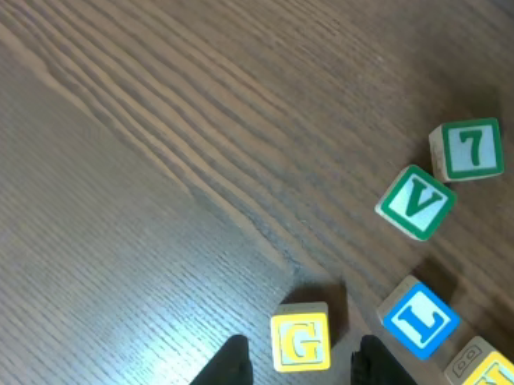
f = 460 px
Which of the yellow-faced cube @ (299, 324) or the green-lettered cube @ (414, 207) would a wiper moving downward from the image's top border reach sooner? The green-lettered cube.
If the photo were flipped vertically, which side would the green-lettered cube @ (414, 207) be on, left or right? Right.
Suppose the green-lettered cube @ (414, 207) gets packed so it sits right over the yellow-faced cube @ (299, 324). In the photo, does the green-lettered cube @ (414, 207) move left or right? Left.
